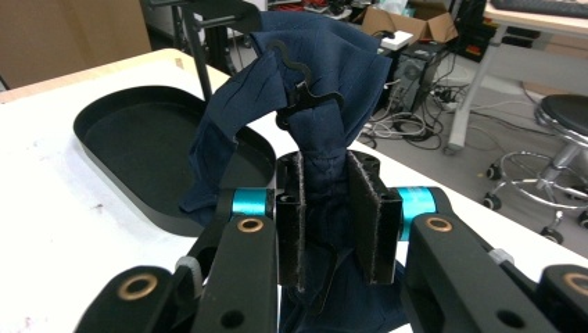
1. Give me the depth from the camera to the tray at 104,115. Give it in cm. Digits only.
43.3
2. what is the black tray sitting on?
the black tray is on a white table.
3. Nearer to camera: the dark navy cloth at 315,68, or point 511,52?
dark navy cloth at 315,68
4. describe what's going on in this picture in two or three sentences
a black gripper is pinching a dark navy cloth, with a curvy black clip-like piece near the top of it. there's also a black tray in view. the background is a cluttered room with a cardboard box, lots of cables and a wheeled stool.
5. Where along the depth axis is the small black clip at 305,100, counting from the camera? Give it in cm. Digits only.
10.7
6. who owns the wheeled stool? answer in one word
unknown
